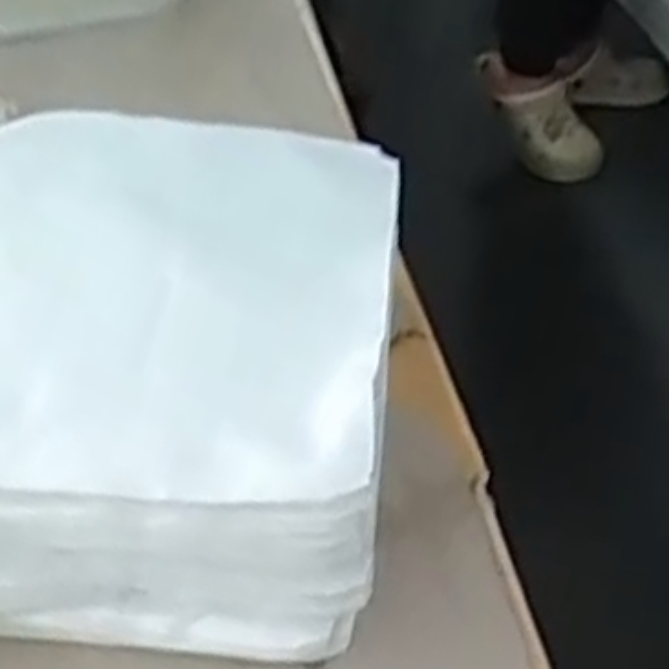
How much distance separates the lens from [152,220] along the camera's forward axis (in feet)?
1.68

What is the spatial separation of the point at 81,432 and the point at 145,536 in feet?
0.14

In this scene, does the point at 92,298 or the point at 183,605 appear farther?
the point at 92,298

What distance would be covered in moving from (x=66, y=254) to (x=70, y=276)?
1.4 cm

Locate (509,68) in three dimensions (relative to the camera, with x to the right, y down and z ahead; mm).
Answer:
(294, -449, 2207)

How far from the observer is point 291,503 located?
0.39 meters

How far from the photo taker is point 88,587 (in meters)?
0.42

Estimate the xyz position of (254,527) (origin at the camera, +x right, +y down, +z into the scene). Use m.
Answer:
(-0.025, 0.060, 0.396)

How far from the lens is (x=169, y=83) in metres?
0.82

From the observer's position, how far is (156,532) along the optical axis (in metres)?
0.40

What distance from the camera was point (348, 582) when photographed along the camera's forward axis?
1.334 feet

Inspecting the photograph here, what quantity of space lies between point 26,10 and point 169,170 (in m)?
0.34

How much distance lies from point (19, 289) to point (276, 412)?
126mm

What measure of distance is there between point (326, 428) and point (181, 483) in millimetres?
49

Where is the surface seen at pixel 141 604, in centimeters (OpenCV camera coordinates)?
(-6.5, 9.1, 42.2)

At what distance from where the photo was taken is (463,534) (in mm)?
480

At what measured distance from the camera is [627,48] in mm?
2280

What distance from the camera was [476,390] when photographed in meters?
2.28

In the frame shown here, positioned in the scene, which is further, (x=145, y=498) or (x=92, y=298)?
(x=92, y=298)

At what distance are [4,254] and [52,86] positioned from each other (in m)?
0.36
